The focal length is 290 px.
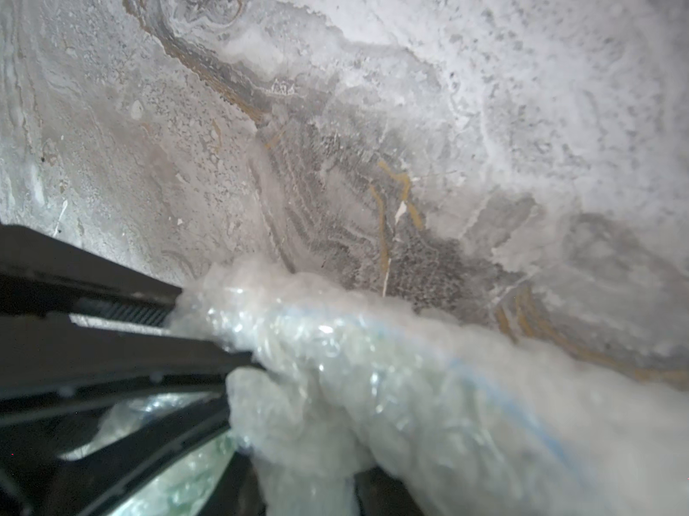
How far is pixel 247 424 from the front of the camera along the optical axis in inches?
2.76

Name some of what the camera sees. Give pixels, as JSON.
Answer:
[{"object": "bowl", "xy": [496, 394]}]

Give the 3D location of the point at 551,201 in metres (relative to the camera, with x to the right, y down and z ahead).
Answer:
(0.062, -0.016, 0.096)

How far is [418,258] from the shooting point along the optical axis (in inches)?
4.22

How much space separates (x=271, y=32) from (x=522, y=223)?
0.408 feet

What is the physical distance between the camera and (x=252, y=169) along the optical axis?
0.128m

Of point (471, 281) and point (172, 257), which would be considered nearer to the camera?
point (471, 281)

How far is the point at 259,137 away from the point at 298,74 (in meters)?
0.030

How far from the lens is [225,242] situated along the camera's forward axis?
0.437 feet

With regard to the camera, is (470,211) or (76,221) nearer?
(470,211)

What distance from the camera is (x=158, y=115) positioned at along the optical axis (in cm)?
14.6

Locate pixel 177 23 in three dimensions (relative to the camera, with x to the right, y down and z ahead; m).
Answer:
(-0.088, -0.116, 0.142)

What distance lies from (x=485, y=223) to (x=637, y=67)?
0.175ft

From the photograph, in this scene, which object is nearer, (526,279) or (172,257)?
(526,279)

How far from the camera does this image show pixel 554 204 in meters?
0.096

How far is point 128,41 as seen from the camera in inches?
6.04

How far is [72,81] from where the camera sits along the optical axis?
17.0 centimetres

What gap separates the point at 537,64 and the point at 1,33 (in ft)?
1.209
